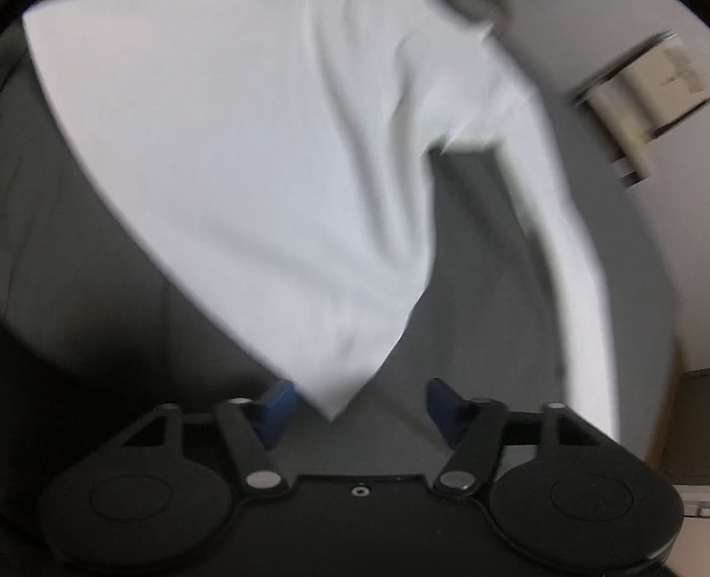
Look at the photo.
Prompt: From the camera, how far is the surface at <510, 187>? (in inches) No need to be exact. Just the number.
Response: 12

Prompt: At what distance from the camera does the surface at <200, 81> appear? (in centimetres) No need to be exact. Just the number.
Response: 21

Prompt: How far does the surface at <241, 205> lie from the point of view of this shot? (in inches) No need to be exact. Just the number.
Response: 8

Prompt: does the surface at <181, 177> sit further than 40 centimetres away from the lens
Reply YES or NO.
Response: NO

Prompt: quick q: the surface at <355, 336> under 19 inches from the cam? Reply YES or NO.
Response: YES

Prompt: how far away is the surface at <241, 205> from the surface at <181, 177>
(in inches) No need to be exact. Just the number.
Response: 2

